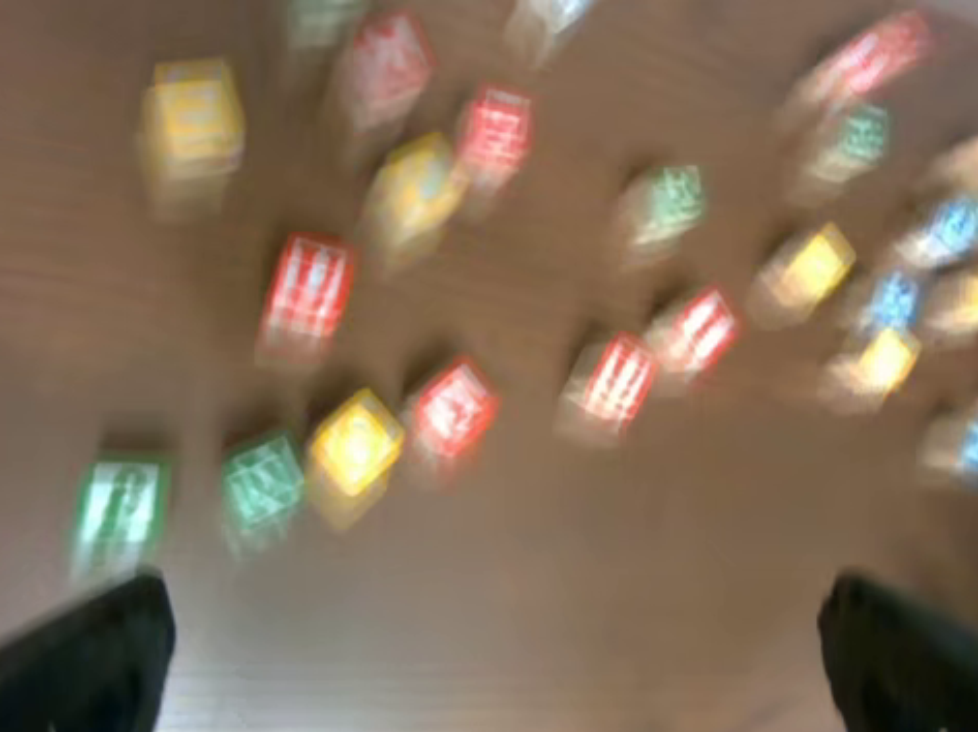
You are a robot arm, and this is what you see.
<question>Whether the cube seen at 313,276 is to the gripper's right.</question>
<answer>nope</answer>
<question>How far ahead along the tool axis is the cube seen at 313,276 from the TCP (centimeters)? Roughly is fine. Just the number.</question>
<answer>21</answer>
